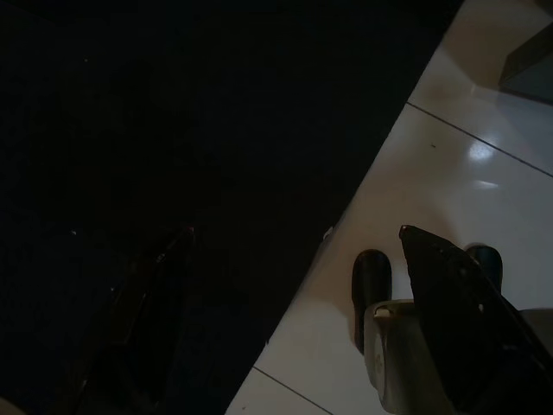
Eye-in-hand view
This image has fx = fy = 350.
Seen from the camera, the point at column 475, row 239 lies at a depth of 0.559 meters.
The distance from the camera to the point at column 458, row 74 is 0.555 meters.
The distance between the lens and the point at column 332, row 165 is 0.534 meters.
